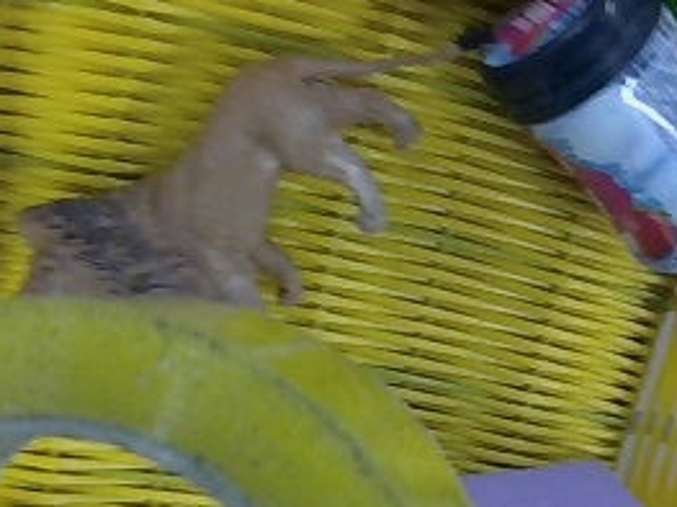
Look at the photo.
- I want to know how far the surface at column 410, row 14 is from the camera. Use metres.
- 0.334 m
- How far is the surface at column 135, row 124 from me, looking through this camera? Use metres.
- 0.323 m
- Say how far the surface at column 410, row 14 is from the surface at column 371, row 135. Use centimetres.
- 3.5 cm
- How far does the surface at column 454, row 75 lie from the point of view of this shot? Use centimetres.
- 34.3 cm
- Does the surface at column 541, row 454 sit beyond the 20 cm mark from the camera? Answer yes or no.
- yes
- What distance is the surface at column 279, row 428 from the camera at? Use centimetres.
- 14.3 cm
